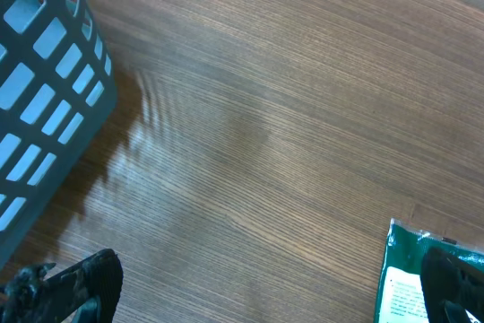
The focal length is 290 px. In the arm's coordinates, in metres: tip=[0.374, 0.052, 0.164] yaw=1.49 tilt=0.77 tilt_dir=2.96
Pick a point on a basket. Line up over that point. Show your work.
Basket: at (50, 84)
Going straight down, the gripper lands at: (251, 257)
Error right in the image ≈ -0.136 m
Error up in the image ≈ 0.106 m
Image right, in the arm's axes = (cos(yaw), sin(yaw)) = (cos(1.49), sin(1.49)) = (0.081, 0.997)
Image up, in the arm's axes = (-sin(yaw), cos(yaw)) = (-0.997, 0.081)
Move = error right × image right + error up × image up = -0.136 × (0.081, 0.997) + 0.106 × (-0.997, 0.081) = (-0.117, -0.127) m
Target = tip + move = (0.374, 0.052) + (-0.117, -0.127) = (0.257, -0.075) m
Distance to move = √((-0.117)² + (-0.127)²) = 0.173 m
Lined up already (within 0.02 m)? 0.173 ≥ 0.02, so no
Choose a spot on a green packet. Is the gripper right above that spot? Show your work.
Green packet: at (399, 308)
Going straight down, the gripper lands at: (251, 257)
Error right in the image ≈ 0.131 m
Error up in the image ≈ -0.042 m
Image right, in the arm's axes = (cos(yaw), sin(yaw)) = (cos(1.49), sin(1.49)) = (0.081, 0.997)
Image up, in the arm's axes = (-sin(yaw), cos(yaw)) = (-0.997, 0.081)
Move = error right × image right + error up × image up = 0.131 × (0.081, 0.997) + (-0.042) × (-0.997, 0.081) = (0.052, 0.127) m
Target = tip + move = (0.374, 0.052) + (0.052, 0.127) = (0.426, 0.179) m
Distance to move = √(0.052² + 0.127²) = 0.137 m
Lined up (within 0.02 m)? 0.137 ≥ 0.02, so no
